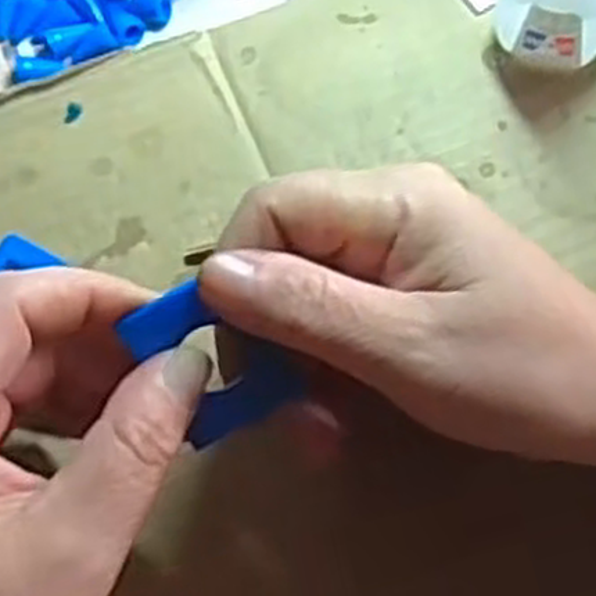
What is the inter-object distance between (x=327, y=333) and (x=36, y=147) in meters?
0.150

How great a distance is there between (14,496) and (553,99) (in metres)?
0.208

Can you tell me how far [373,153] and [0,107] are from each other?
0.401 ft

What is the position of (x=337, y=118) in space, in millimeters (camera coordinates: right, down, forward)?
(13, -58, 356)

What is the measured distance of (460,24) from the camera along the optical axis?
36.2cm

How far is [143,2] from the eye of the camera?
1.215 ft

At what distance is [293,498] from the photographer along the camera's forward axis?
1.046ft

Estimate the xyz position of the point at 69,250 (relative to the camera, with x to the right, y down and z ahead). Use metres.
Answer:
(-0.070, -0.015, 0.346)

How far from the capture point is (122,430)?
255 mm

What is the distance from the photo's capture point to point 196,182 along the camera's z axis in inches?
13.87

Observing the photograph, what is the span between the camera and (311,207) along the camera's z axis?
0.874 ft

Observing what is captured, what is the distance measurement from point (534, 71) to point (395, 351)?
0.144 meters

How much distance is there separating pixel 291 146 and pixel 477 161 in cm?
5.9

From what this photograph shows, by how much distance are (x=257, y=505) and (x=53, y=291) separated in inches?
3.88

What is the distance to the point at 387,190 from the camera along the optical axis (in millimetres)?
264

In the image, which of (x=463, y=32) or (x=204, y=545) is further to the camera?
(x=463, y=32)

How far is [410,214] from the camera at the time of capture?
26.2cm

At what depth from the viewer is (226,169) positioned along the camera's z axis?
353 millimetres

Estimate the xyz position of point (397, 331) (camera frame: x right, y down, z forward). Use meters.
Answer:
(0.023, 0.008, 0.254)
